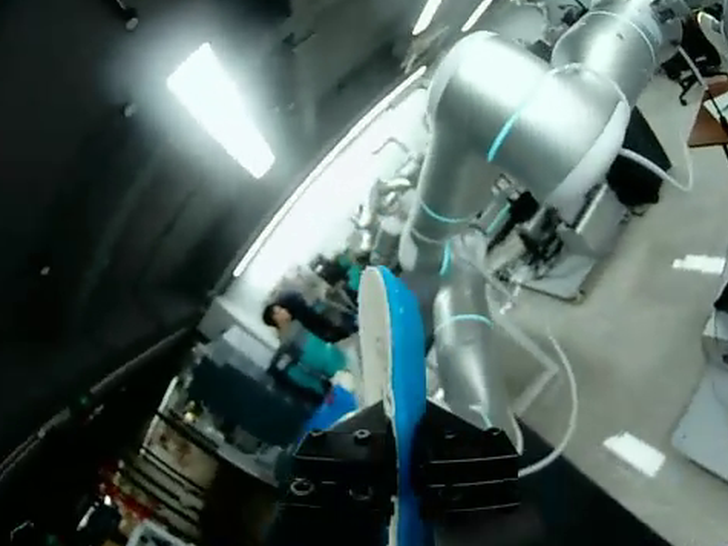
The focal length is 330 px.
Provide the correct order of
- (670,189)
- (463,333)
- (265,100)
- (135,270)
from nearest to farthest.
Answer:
(463,333)
(670,189)
(265,100)
(135,270)

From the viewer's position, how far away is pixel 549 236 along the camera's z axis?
2015 mm

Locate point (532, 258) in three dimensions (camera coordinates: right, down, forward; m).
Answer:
(1.238, -0.117, 2.166)

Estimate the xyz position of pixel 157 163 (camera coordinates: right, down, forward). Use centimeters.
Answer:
(-189.6, -98.9, 237.5)

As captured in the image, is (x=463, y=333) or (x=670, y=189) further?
(x=670, y=189)

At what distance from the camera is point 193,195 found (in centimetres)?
327.8

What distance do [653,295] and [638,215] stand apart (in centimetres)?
69.2

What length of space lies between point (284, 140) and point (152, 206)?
1.816 meters

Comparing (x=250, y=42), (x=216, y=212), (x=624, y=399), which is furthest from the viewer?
(x=216, y=212)

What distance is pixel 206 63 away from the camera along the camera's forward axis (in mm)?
1356

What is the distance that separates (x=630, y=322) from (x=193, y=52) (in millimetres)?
2551

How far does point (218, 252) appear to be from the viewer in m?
4.352

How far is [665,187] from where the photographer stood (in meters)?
1.310

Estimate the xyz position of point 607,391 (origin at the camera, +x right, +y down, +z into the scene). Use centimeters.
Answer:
(102.1, 50.5, 102.2)

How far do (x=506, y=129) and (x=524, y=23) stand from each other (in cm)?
569.1

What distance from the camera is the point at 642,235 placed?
134.1 centimetres

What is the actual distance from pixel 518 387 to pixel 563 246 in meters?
1.011

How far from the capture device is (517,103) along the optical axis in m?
0.216

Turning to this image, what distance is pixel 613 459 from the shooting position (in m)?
0.780

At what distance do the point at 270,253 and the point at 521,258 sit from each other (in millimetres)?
3061

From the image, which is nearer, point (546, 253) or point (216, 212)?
point (546, 253)

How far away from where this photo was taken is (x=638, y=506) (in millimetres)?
543

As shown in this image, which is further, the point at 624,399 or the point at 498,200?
the point at 498,200
